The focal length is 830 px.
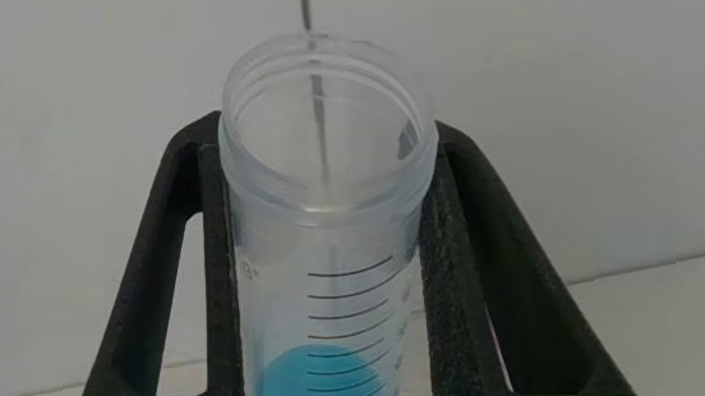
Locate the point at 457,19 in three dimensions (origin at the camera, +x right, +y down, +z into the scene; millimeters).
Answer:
(47, -82, 381)

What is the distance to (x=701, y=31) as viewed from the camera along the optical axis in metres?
0.418

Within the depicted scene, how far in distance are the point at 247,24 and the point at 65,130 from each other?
9.8 centimetres

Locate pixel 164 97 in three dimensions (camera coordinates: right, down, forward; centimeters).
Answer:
(-8.7, -4.6, 36.9)

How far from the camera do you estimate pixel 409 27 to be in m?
0.376

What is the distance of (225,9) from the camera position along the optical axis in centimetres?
34.8

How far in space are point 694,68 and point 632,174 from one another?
6.9 cm

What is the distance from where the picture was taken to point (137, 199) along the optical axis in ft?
1.325

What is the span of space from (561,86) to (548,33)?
0.034 meters

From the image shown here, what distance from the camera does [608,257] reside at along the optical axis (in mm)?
516

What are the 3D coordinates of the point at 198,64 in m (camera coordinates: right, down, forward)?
(-0.070, -0.060, 0.362)

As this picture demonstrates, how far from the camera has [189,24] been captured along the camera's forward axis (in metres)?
0.349

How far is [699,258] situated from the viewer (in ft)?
1.786

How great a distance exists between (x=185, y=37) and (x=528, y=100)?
0.175 meters

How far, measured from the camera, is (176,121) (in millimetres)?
379

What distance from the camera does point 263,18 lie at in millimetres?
355
